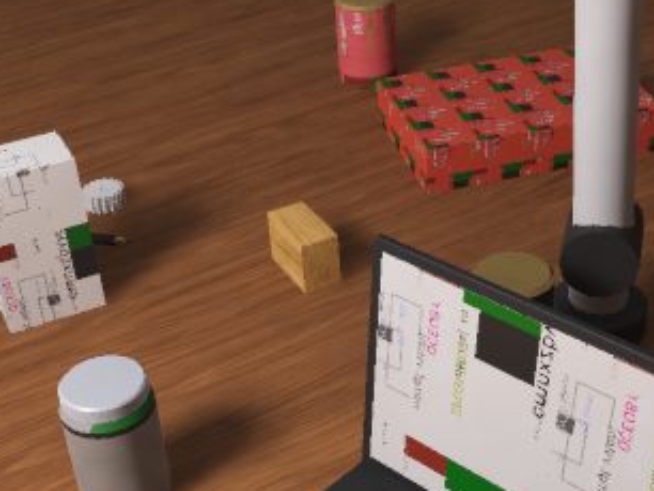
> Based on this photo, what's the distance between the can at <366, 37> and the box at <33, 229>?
56.4 centimeters
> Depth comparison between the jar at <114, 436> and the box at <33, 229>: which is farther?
the box
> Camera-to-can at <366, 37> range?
149.3 centimeters
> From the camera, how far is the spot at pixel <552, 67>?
142.5 centimeters
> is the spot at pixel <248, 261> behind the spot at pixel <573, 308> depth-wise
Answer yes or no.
yes
